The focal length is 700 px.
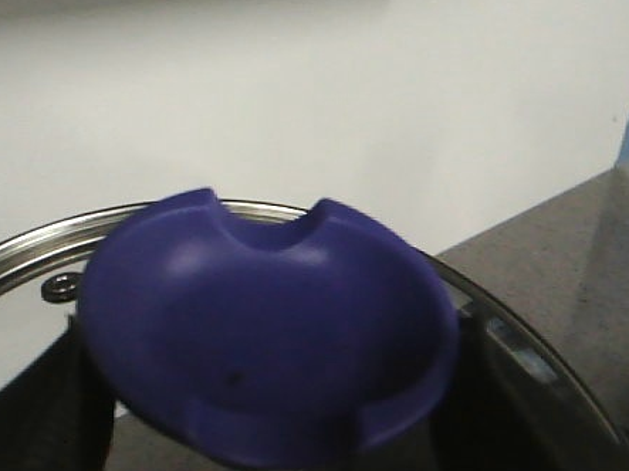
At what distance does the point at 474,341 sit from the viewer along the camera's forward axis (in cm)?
10.6

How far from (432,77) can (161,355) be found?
0.44 meters

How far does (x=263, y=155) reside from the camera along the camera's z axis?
17.02 inches

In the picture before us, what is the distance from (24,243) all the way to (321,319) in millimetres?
90

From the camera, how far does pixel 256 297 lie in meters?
0.12

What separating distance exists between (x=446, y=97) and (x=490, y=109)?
0.07m

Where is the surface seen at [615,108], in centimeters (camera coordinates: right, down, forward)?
(31.5, -13.4, 74.6)

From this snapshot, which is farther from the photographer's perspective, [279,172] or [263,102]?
[279,172]

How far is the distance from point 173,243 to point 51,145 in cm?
23.6

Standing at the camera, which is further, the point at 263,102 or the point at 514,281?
the point at 514,281

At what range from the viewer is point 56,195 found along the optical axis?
345mm

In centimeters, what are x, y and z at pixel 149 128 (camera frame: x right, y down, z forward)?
(-8.8, -5.7, 36.5)

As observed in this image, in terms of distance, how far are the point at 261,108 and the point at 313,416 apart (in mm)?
324

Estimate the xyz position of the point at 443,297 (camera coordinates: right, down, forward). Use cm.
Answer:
(2.1, 1.0, 11.9)

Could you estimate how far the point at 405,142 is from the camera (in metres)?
0.53

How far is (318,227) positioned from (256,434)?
4.6cm

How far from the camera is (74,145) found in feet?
1.11

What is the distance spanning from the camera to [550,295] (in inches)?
23.47

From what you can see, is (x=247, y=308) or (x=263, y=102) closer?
(x=247, y=308)

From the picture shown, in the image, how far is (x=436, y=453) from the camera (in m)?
0.12

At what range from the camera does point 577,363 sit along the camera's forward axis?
20.97 inches

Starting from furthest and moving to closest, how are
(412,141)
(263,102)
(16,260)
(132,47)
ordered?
(412,141)
(263,102)
(132,47)
(16,260)

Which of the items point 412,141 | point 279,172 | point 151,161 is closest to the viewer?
point 151,161
